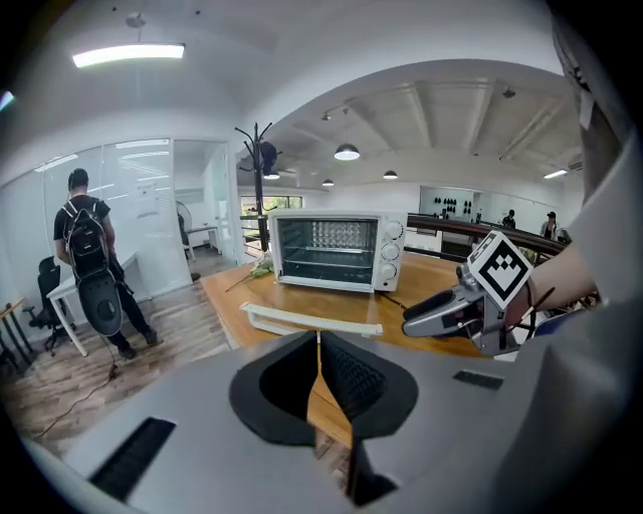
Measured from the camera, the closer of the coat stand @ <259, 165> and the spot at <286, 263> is the spot at <286, 263>.
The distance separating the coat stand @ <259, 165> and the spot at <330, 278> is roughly 3 ft.
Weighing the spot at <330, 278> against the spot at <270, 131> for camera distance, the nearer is the spot at <330, 278>.
